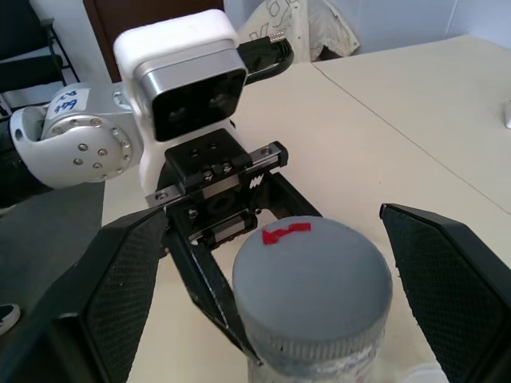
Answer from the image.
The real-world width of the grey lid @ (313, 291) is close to 45 mm.
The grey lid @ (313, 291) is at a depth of 86 mm.
